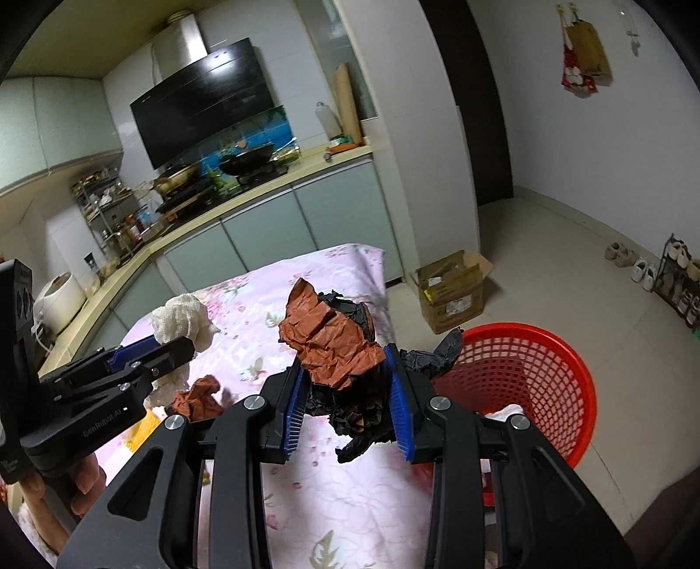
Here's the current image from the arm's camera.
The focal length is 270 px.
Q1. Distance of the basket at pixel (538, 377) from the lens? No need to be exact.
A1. 266 millimetres.

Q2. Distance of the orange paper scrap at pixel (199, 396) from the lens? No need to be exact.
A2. 253 millimetres.

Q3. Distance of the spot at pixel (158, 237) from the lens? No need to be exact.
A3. 1186 millimetres.

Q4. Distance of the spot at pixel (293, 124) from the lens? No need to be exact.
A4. 1412 millimetres.

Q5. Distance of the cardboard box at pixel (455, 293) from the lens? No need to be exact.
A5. 1040 millimetres.

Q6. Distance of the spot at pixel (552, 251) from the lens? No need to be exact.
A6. 1261 millimetres.

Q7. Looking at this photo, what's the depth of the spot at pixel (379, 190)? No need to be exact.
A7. 1194 millimetres.

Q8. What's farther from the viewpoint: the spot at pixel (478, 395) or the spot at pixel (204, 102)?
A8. The spot at pixel (204, 102).

